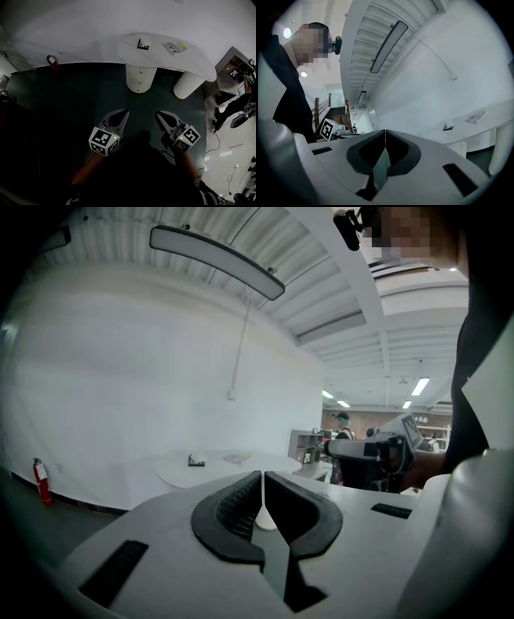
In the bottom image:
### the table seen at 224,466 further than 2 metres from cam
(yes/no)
no

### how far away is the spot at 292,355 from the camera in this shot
approximately 1.77 metres

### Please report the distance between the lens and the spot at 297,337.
approximately 1.85 metres

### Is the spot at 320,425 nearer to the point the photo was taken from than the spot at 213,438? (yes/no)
no

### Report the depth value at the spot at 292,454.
approximately 1.70 metres

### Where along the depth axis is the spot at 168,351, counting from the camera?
approximately 0.88 metres

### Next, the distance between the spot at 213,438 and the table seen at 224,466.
approximately 0.40 metres

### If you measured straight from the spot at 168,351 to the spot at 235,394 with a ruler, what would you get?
approximately 0.76 metres

